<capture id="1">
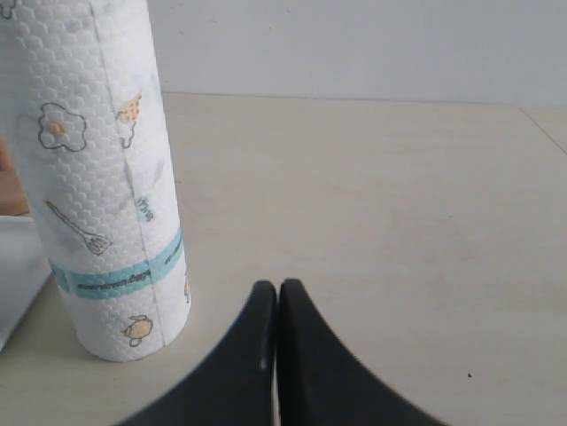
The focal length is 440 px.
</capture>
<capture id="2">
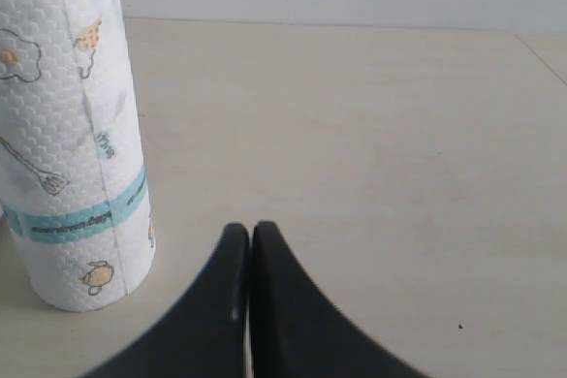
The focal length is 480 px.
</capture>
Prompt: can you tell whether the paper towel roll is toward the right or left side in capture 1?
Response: Left.

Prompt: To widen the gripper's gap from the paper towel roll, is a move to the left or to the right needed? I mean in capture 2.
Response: Right.

